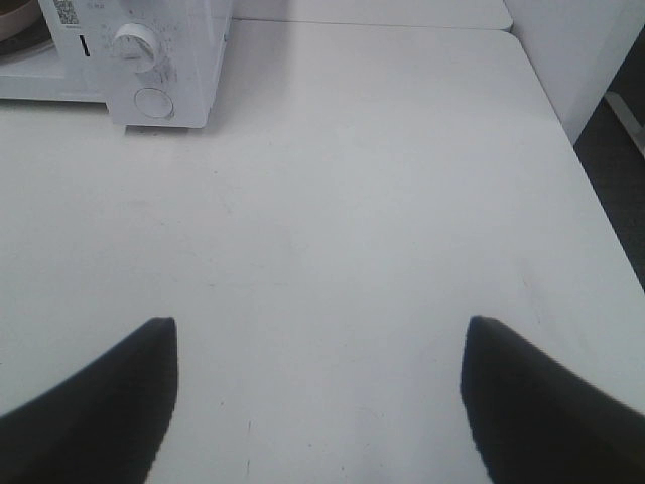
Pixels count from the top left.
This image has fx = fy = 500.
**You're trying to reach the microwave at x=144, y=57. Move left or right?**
left

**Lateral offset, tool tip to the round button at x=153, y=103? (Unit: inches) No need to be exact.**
6 in to the left

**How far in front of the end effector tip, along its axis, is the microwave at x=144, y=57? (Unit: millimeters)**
356 mm

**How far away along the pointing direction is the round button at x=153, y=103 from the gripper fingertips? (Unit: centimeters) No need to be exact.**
40 cm

